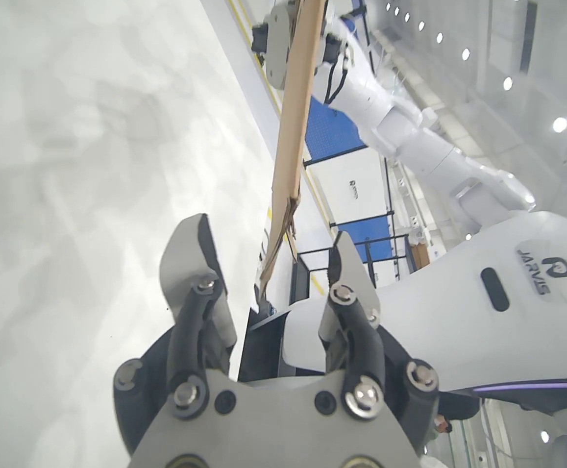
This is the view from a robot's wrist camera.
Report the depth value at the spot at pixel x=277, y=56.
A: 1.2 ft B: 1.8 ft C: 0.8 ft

C

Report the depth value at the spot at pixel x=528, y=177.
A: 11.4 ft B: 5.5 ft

A

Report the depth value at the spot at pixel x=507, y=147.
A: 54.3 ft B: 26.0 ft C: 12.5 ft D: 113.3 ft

C

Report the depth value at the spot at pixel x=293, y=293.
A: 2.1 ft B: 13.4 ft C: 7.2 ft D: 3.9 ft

C

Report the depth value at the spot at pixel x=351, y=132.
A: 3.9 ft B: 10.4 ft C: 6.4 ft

B

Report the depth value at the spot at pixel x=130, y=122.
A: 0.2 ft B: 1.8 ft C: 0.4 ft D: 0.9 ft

D

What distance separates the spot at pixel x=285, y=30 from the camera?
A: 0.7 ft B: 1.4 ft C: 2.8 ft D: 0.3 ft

A

